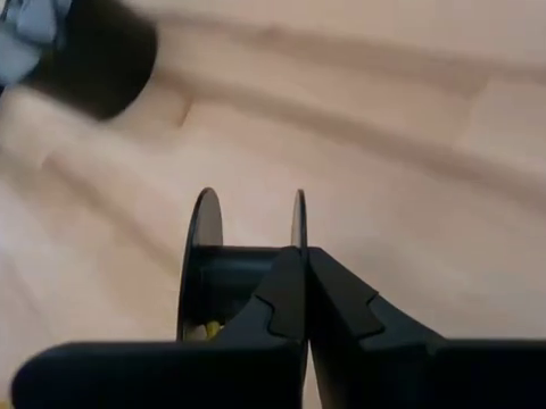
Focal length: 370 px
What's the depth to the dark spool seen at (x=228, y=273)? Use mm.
Estimated at 111 mm.
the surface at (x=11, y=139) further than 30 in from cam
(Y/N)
N
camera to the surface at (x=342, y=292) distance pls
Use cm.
I'd say 7.4 cm.
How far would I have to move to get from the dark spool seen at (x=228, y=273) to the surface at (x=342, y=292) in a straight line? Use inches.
It comes to 1.8 in.
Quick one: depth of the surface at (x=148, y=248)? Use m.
Looks like 0.254 m.
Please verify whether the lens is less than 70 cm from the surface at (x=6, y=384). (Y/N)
Y
